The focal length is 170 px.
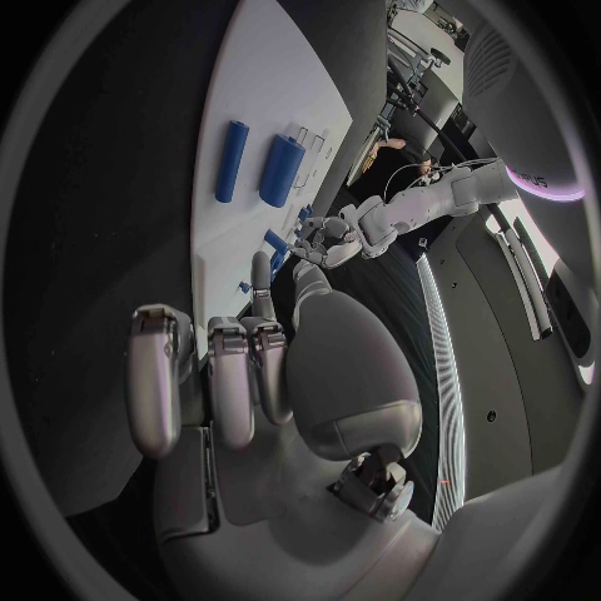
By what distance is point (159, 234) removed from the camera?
9.6 centimetres

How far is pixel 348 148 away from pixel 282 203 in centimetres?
44.9

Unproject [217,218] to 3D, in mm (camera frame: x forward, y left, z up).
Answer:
(143, 75, 61)

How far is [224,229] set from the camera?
6.39 inches

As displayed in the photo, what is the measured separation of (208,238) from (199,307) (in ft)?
0.23

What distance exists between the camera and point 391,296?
5.568ft

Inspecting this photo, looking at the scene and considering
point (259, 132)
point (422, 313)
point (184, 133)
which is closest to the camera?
point (184, 133)

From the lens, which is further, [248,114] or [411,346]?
[411,346]

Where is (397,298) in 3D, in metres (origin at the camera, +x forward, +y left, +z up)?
(1.747, -1.170, -0.002)

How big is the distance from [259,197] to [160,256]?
12.4 centimetres

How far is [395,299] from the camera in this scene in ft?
5.60

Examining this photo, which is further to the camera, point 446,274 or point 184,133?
point 446,274

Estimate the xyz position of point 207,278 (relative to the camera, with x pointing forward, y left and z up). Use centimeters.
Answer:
(15.2, 8.7, 1.6)

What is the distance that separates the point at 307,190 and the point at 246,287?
0.680ft

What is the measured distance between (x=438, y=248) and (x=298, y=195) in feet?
10.94

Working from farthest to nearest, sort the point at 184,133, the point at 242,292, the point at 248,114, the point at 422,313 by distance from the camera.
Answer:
the point at 422,313, the point at 242,292, the point at 248,114, the point at 184,133

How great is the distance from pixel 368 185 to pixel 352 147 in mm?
2443

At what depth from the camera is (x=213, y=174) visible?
0.354ft

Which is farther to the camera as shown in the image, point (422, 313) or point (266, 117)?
point (422, 313)

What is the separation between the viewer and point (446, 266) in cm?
207.2

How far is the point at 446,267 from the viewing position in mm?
2065

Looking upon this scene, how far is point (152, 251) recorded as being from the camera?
9.6cm

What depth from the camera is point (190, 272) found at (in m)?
0.15
